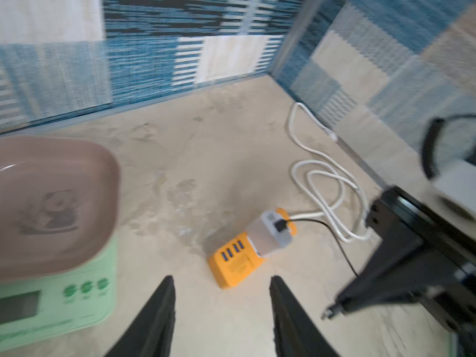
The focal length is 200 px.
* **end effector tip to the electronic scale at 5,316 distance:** 230 mm
